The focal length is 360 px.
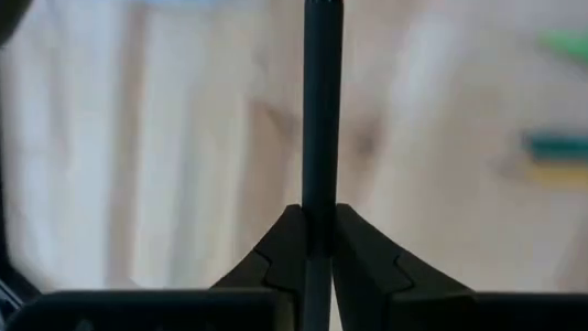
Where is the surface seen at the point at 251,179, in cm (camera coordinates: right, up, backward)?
(-2.6, -0.8, -22.0)

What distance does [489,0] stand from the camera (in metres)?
0.14

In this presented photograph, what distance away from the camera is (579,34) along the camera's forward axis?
0.428ft

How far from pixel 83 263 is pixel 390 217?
31.0 centimetres

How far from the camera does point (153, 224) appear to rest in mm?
277

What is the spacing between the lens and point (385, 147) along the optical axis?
0.574ft

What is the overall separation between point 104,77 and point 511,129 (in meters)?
0.27

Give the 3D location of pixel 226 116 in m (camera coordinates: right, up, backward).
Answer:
(-0.042, 0.030, -0.220)

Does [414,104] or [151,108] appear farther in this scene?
[151,108]

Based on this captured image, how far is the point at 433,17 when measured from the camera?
0.15 metres

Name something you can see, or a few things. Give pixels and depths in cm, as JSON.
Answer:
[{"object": "thin black pen", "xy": [322, 92], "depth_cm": 8.7}]

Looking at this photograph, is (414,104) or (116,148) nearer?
(414,104)

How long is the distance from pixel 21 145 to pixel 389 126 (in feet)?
1.25

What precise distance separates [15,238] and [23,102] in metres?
0.18

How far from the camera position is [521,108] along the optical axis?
0.473 ft

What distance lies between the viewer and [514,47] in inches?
5.55

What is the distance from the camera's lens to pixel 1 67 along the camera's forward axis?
35.1 centimetres

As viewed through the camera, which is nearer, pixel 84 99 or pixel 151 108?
pixel 151 108
